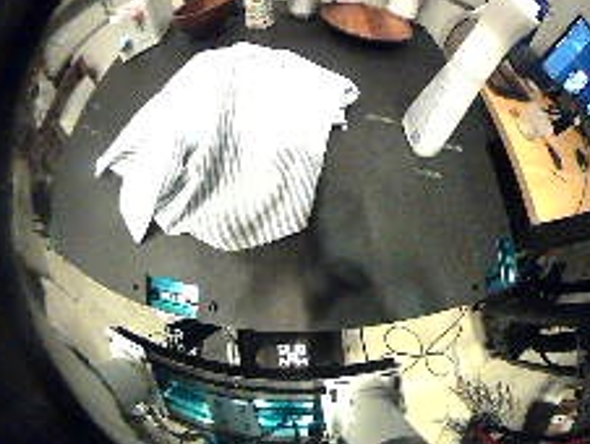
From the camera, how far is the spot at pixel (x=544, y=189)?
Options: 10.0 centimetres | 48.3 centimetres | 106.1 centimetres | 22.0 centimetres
22.0 centimetres
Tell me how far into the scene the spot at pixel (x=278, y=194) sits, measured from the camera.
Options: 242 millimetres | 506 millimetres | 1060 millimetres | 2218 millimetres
242 millimetres
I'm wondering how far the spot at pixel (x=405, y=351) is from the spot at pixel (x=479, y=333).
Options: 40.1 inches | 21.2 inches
21.2 inches
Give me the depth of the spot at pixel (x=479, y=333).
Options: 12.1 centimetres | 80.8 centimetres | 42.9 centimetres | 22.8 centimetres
80.8 centimetres
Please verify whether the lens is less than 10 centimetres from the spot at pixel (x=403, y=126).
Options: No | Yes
No
